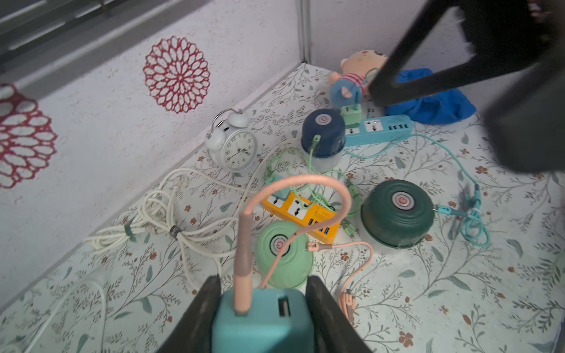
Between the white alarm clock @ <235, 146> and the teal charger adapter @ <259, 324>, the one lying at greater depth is the white alarm clock.
